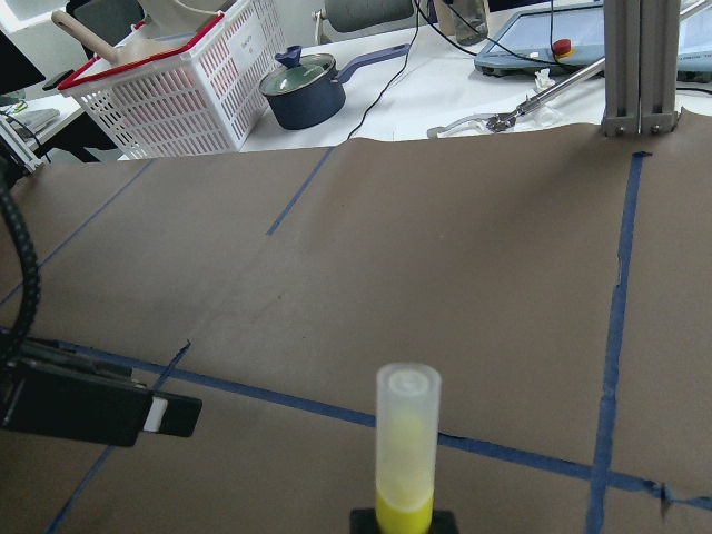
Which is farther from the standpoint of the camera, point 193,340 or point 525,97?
point 525,97

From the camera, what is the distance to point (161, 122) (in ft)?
3.439

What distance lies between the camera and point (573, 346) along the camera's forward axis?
38.9 cm

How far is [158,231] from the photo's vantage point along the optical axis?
744mm

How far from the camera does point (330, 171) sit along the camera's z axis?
2.300ft

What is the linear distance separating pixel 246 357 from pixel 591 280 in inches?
12.54

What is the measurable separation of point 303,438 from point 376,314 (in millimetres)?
131

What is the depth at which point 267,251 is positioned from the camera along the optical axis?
0.615 m

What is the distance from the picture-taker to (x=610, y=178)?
0.505 metres

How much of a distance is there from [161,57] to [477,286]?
0.772m

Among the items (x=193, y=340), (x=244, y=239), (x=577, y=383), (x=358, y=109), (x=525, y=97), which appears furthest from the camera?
(x=358, y=109)

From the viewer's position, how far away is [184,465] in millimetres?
430

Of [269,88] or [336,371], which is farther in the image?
[269,88]

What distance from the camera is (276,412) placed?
439 millimetres

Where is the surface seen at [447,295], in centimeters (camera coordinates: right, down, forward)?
(8.2, 2.7, 46.8)

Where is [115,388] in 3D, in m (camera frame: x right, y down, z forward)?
(-0.122, 0.062, 0.259)

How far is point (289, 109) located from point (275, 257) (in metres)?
0.538

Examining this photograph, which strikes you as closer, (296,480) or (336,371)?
(296,480)

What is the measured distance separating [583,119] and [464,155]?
0.869ft

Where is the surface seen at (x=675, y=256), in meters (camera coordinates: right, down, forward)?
(0.257, -0.007, 0.415)

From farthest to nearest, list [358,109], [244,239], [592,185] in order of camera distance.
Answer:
1. [358,109]
2. [244,239]
3. [592,185]

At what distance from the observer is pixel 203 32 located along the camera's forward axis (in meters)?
0.968

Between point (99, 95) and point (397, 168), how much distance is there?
0.710 m
